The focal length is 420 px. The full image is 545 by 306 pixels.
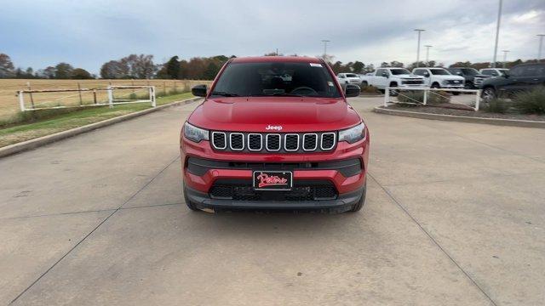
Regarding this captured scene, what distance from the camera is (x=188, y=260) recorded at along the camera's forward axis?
357 cm

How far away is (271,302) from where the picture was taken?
2938 millimetres

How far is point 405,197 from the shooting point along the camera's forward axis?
203 inches

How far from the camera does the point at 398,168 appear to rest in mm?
6598

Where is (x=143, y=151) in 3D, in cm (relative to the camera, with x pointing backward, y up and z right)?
(-813, 2, -248)

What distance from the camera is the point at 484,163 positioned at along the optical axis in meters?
6.90

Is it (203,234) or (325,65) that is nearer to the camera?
(203,234)

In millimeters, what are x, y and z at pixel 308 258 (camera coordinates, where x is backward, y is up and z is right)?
(-3594, -901, 308)

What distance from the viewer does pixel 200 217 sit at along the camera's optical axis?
4.55 m

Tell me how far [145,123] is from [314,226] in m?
9.72

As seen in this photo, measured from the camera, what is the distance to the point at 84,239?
4039mm

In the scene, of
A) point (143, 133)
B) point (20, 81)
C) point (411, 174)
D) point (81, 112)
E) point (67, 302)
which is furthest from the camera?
point (20, 81)

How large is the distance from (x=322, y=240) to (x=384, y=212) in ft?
3.39

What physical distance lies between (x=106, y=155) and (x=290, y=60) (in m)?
4.21

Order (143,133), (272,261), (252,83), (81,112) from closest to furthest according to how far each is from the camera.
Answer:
(272,261)
(252,83)
(143,133)
(81,112)

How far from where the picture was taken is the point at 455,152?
7812mm

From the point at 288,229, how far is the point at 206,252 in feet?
2.96

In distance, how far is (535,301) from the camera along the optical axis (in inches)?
115

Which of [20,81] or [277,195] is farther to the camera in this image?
[20,81]

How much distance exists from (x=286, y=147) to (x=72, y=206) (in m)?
2.86

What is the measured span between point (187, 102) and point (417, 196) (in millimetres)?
18962

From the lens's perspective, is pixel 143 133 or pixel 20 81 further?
pixel 20 81

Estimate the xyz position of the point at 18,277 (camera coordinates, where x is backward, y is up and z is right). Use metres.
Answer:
(-3.33, -0.98, -2.00)
